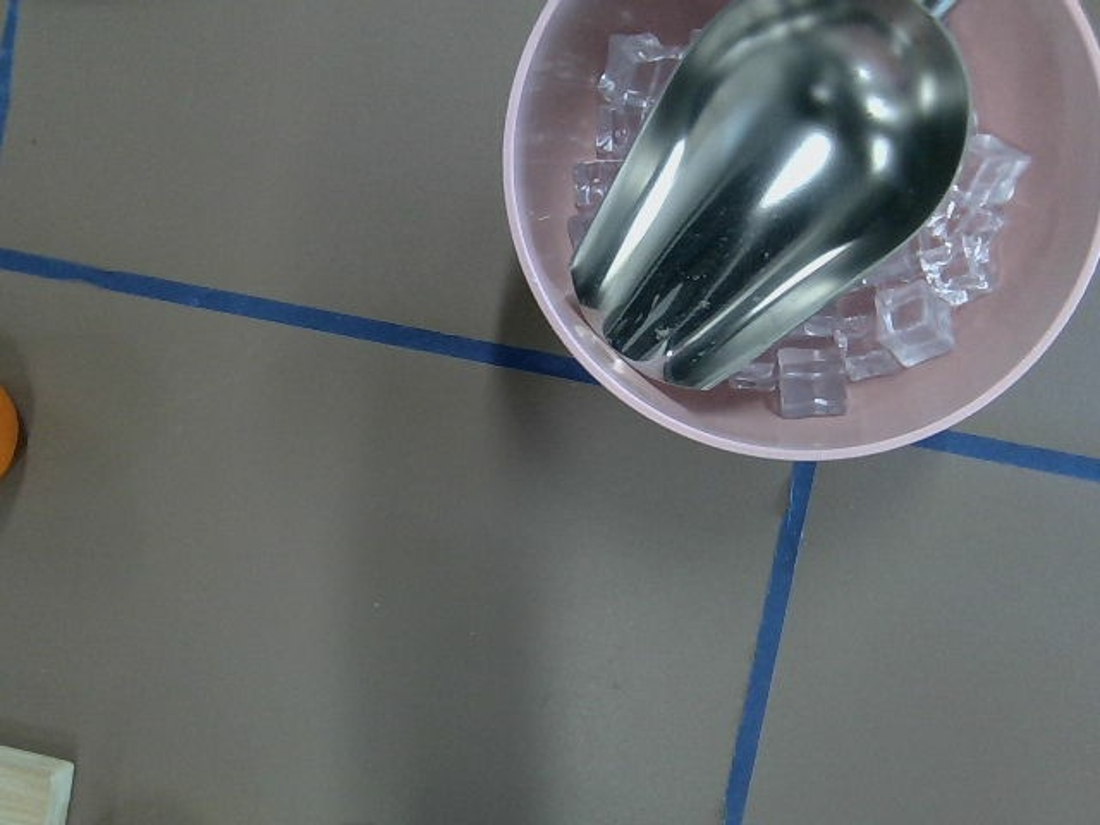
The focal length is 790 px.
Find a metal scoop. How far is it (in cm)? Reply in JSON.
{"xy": [800, 145], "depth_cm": 27.7}
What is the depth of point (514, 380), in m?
0.366
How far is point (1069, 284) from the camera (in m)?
0.265
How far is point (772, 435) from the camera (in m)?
0.283
